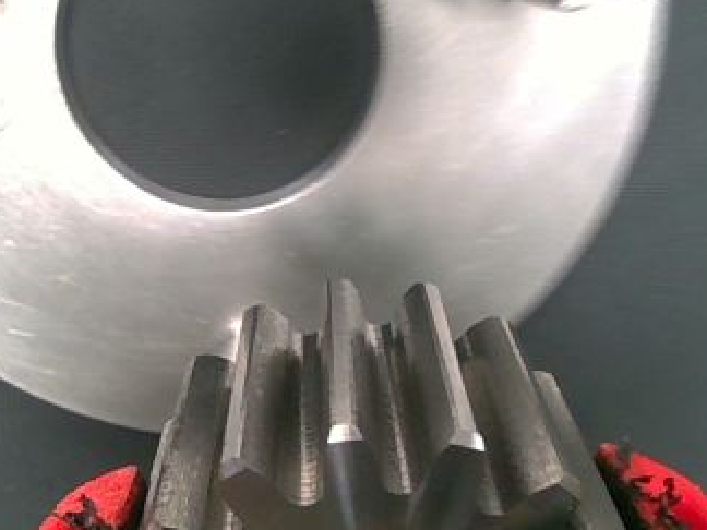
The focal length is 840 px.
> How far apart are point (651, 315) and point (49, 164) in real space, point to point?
111 millimetres.
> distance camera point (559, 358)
162 millimetres.
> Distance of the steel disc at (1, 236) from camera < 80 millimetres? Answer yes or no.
No.
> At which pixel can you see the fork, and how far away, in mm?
Not found.
